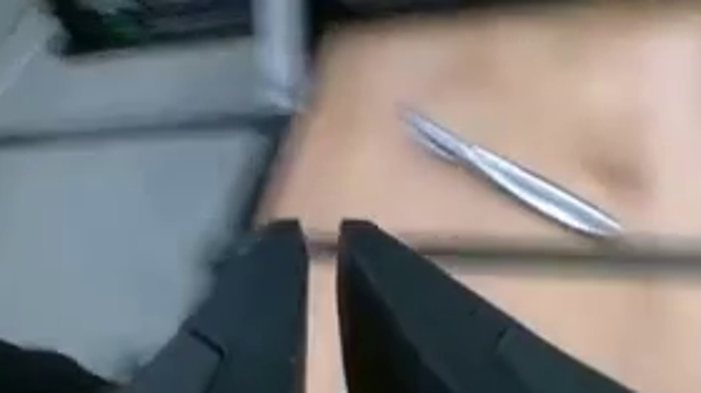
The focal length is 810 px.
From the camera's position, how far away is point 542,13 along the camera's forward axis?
62.4 cm

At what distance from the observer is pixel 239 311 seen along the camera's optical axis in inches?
3.02

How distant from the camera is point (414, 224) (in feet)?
1.655

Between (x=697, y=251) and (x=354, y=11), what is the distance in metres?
0.349

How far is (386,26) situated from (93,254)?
1.247m

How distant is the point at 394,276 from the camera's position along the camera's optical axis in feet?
0.290

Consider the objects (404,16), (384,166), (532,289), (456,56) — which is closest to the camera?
(532,289)

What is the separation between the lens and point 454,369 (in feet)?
0.233

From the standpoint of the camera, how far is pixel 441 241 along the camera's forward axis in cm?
49.0

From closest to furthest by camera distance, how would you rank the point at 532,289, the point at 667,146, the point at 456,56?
1. the point at 532,289
2. the point at 667,146
3. the point at 456,56

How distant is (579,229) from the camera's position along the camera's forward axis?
1.545 feet

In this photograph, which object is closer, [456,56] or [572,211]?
[572,211]

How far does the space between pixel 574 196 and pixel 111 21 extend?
18.41 inches

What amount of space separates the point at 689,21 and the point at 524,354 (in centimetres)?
56.3

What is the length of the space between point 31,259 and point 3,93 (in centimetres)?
81.4

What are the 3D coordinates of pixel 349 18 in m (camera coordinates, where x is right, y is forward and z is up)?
(-0.002, 0.687, 0.152)

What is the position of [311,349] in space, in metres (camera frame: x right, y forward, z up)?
(-0.023, 0.456, -0.083)

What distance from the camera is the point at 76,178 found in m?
1.931

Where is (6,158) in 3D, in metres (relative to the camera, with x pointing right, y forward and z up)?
(-0.917, 2.077, 0.098)

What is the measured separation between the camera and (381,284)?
0.088 metres

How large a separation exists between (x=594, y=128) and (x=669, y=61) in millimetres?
78

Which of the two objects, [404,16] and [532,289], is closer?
[532,289]
